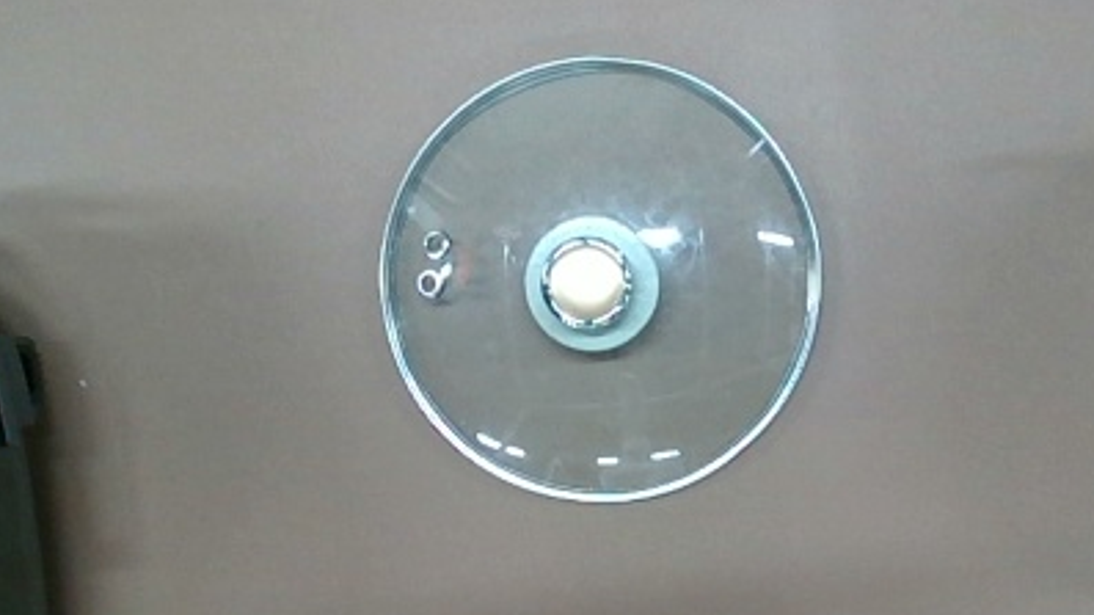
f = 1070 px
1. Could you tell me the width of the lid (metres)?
roughly 0.241 meters
